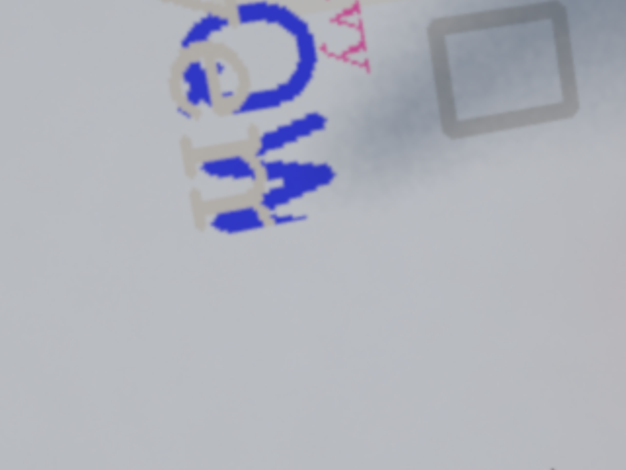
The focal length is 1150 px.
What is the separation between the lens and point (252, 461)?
20.3 cm

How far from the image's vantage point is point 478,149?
0.678 ft

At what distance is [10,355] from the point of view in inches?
7.55

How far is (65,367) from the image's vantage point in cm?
19.4

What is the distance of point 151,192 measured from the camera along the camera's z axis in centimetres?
19.4

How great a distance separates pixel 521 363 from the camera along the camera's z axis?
0.699ft
